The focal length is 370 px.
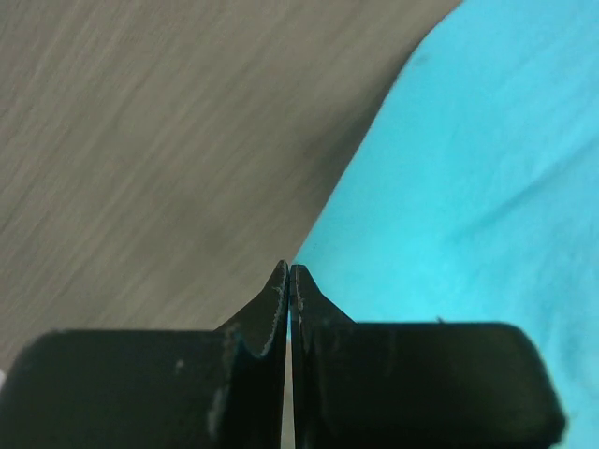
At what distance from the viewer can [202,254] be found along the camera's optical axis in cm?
30.4

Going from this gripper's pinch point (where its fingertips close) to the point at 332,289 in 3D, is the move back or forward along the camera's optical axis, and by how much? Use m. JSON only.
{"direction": "forward", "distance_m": 0.124}

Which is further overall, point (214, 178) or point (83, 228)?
point (83, 228)

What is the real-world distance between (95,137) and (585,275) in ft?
1.24

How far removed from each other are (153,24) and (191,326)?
24.4cm

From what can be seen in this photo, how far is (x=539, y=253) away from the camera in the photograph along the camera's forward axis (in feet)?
0.83

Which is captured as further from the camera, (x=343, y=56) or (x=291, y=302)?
(x=343, y=56)

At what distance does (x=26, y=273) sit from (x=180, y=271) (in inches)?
6.04

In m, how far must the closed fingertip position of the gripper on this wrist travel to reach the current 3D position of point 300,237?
0.14

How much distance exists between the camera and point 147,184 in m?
0.30

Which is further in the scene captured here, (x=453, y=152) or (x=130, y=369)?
(x=453, y=152)

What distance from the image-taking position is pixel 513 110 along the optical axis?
236 millimetres

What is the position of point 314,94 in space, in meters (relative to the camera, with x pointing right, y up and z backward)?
(0.010, 0.095, -0.264)

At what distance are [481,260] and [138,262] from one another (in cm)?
27.3

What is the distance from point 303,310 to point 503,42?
0.23 metres

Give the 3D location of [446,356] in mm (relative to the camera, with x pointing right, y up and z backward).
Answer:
(13, -12, -33)

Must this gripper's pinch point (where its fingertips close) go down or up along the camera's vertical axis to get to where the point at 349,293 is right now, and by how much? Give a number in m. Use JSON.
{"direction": "down", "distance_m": 0.031}

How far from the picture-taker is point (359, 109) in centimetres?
26.1

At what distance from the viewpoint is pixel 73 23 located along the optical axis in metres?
0.28

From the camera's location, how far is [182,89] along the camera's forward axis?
0.28m

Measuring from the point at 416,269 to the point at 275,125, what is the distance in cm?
14.8

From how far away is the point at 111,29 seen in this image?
277 mm

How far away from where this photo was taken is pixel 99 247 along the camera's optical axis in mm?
318

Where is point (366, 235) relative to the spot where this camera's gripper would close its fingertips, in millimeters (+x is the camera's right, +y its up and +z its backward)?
(51, 12, -119)

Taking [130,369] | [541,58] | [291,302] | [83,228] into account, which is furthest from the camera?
[83,228]

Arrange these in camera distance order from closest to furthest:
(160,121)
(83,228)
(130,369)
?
1. (130,369)
2. (160,121)
3. (83,228)

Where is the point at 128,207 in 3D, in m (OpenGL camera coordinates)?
(-0.143, 0.016, -0.305)
